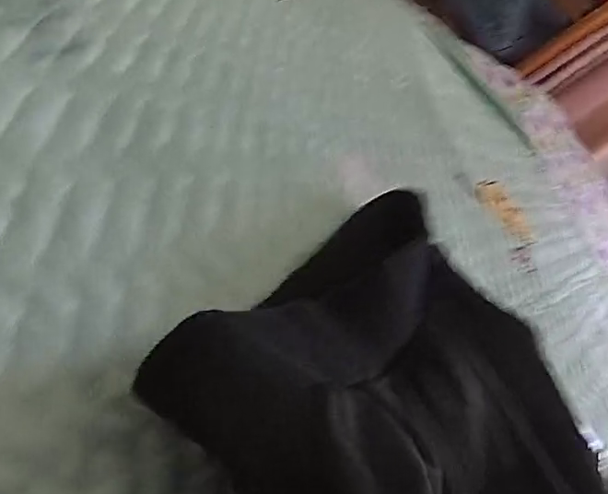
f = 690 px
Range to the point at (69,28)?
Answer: approximately 0.279 meters
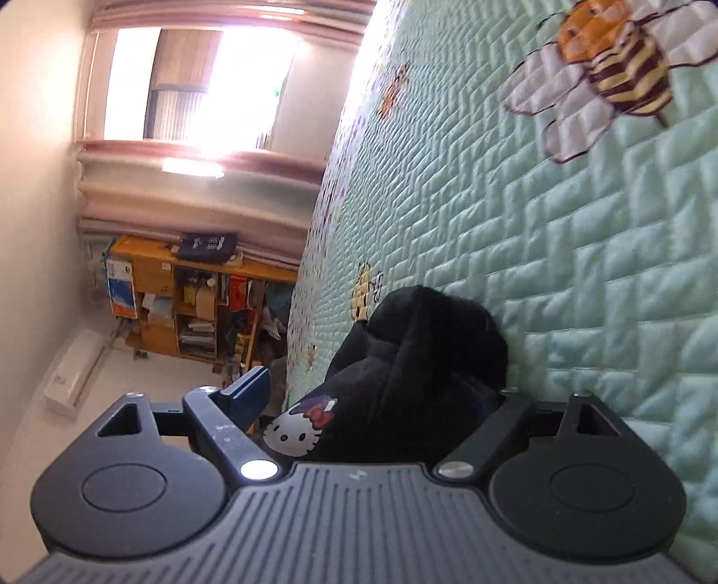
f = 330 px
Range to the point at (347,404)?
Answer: approximately 0.119 meters
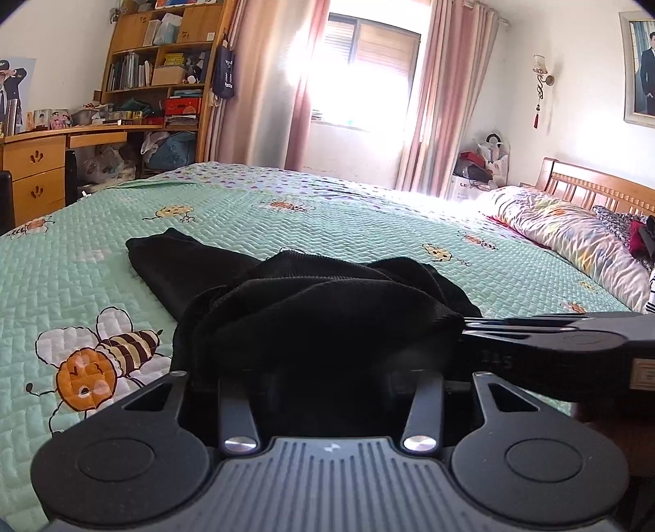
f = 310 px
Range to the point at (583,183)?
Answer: approximately 1.307 meters
